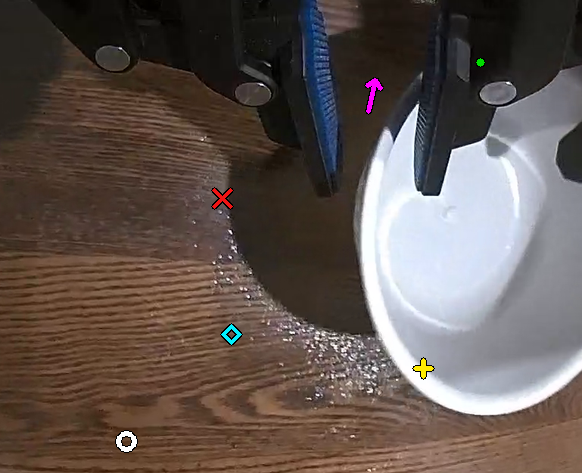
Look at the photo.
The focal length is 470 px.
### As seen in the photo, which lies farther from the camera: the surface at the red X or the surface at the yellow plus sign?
The surface at the red X sits farther back.

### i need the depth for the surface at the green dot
Looks like 7.3 cm.

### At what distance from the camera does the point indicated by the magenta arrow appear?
Close to 15.4 cm.

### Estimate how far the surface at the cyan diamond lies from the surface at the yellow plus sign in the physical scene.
About 7.1 cm.

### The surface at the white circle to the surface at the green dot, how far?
Estimated: 16.9 cm.

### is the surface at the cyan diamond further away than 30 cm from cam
no

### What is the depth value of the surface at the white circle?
It's about 16.0 cm away.

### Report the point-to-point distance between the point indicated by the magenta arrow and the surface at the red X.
Roughly 6.5 cm.

